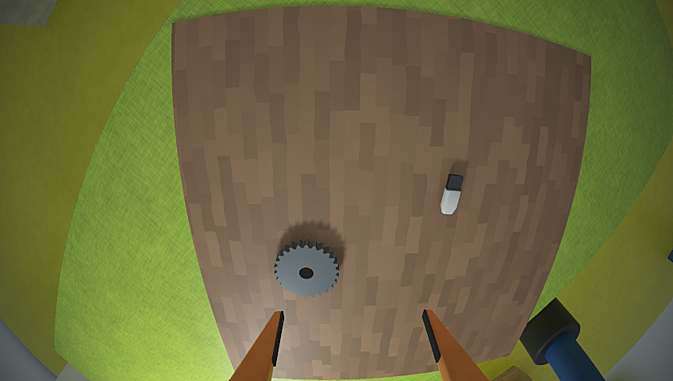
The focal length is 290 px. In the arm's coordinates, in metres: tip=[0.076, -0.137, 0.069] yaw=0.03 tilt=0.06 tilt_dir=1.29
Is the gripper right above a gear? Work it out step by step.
Gear: pixel (310, 259)
Where the gripper would land: (343, 216)
Gap right in the picture ≈ -0.026 m
Gap up in the picture ≈ -0.033 m
Picture right, in the arm's axes = (cos(yaw), sin(yaw)) = (cos(0.03), sin(0.03)) = (1.000, 0.030)
Picture up, in the arm's axes = (-sin(yaw), cos(yaw)) = (-0.030, 1.000)
Move = gap right * picture right + gap up * picture up = -0.026 * (1.000, 0.030) + (-0.033) * (-0.030, 1.000) = (-0.025, -0.034) m
New position = tip + move = (0.076, -0.137) + (-0.025, -0.034) = (0.051, -0.171) m
Distance to move = sqrt((-0.025)^2 + (-0.034)^2) = 0.042 m
Lined up (within 0.02 m)? 0.042 >= 0.02, so no
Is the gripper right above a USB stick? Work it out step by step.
USB stick: pixel (451, 194)
Where the gripper would land: (343, 216)
Gap right in the picture ≈ 0.085 m
Gap up in the picture ≈ 0.022 m
Picture right, in the arm's axes = (cos(yaw), sin(yaw)) = (cos(0.03), sin(0.03)) = (1.000, 0.030)
Picture up, in the arm's axes = (-sin(yaw), cos(yaw)) = (-0.030, 1.000)
Move = gap right * picture right + gap up * picture up = 0.085 * (1.000, 0.030) + 0.022 * (-0.030, 1.000) = (0.084, 0.025) m
New position = tip + move = (0.076, -0.137) + (0.084, 0.025) = (0.160, -0.112) m
Distance to move = sqrt(0.084^2 + 0.025^2) = 0.088 m
Lined up (within 0.02 m)? 0.088 >= 0.02, so no
